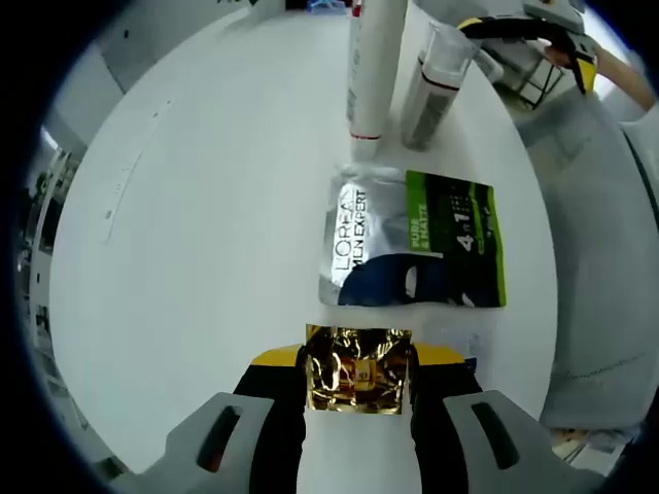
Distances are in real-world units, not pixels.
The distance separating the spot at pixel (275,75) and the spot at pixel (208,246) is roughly 26.0 centimeters.
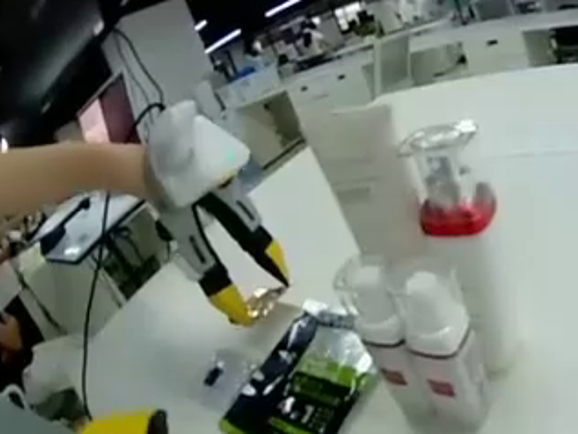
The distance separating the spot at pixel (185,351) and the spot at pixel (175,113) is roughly 27.6 centimeters.
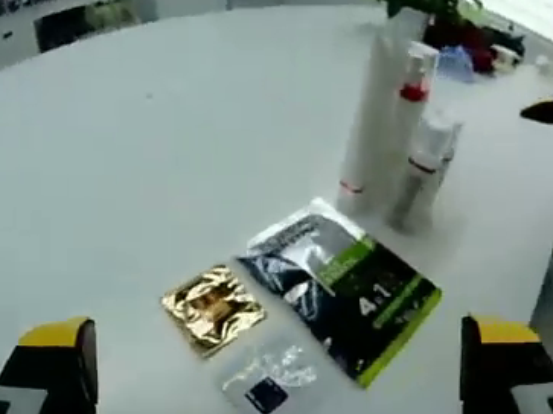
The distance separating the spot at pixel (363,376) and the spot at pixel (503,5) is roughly 236.1 centimeters.
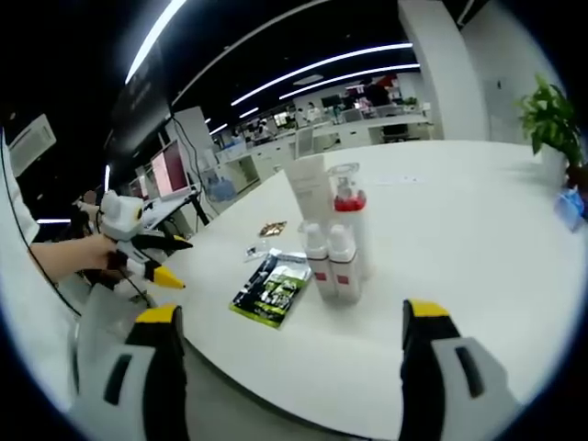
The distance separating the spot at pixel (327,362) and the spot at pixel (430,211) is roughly 35.2 centimeters.
